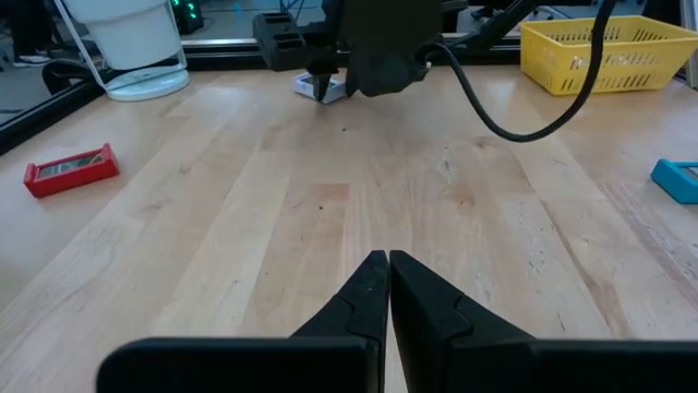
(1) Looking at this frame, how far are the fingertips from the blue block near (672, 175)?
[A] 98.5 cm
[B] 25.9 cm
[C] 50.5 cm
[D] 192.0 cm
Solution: [B]
